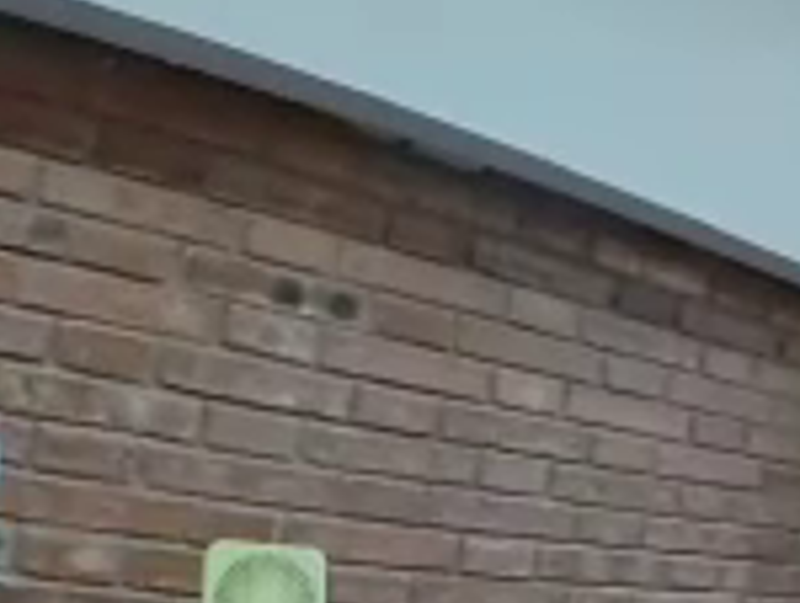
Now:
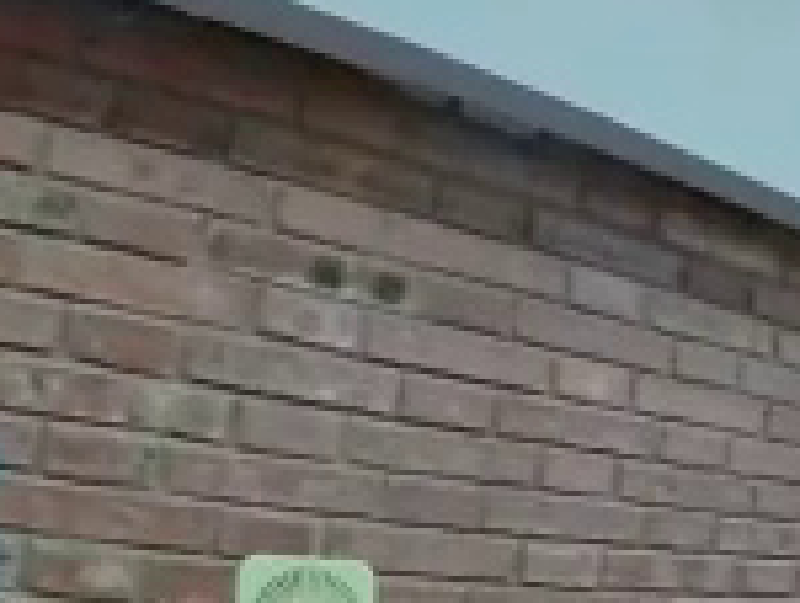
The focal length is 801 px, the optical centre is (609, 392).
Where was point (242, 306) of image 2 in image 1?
[211, 322]
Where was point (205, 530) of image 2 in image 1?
[177, 521]
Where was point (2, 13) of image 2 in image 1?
[0, 57]
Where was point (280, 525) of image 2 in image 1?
[244, 518]
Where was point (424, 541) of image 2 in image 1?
[374, 534]
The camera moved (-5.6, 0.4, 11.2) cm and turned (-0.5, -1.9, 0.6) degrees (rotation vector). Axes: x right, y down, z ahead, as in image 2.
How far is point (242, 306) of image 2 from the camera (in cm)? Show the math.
Match in image 1: (211, 322)
Lens distortion: too large to triangulate
Depth ≈ 81.9 cm
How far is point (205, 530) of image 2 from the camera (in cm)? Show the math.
Match in image 1: (177, 521)
Lens distortion: too large to triangulate
Depth ≈ 79.8 cm
